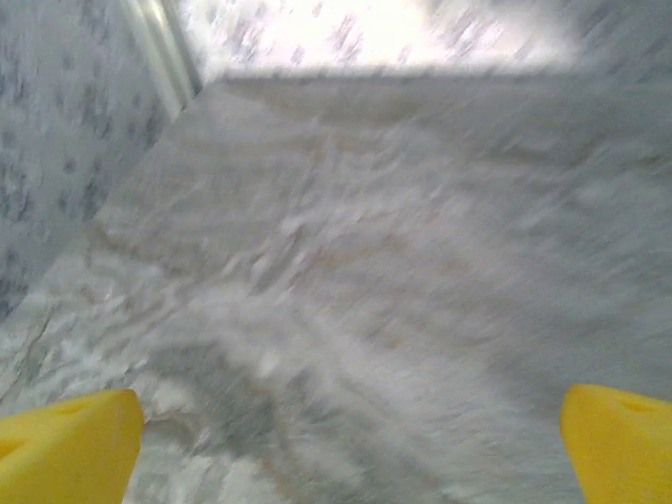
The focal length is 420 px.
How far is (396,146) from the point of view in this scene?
349 millimetres

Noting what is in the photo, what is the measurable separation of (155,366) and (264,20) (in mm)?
369

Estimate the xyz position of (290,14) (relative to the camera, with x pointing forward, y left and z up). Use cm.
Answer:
(42.8, 4.7, 24.3)

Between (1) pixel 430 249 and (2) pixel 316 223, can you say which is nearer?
(1) pixel 430 249

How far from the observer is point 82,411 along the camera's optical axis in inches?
3.10

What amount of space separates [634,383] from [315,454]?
0.505ft

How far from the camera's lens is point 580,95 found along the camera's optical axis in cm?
37.0

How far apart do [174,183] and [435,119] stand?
232 millimetres

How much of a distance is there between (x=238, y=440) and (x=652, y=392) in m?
0.196

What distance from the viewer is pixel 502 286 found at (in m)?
0.241

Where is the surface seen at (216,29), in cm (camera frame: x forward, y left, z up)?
(45.5, 13.0, 24.2)

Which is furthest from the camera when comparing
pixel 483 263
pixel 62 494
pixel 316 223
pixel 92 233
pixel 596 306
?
pixel 92 233

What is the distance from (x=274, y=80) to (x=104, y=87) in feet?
0.553

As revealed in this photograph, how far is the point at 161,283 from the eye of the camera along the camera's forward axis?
27.5cm

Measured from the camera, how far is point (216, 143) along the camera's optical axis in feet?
1.268

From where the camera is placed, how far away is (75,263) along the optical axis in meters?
0.298

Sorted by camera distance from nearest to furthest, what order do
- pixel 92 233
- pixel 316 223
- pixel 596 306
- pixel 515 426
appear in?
pixel 515 426 → pixel 596 306 → pixel 316 223 → pixel 92 233

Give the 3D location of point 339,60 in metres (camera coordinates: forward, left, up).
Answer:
(0.452, -0.004, 0.207)

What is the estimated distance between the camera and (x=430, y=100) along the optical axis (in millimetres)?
394

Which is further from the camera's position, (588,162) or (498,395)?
(588,162)

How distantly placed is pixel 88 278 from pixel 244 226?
0.111m

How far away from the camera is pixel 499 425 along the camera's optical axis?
19.0 cm

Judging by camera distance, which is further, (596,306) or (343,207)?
(343,207)
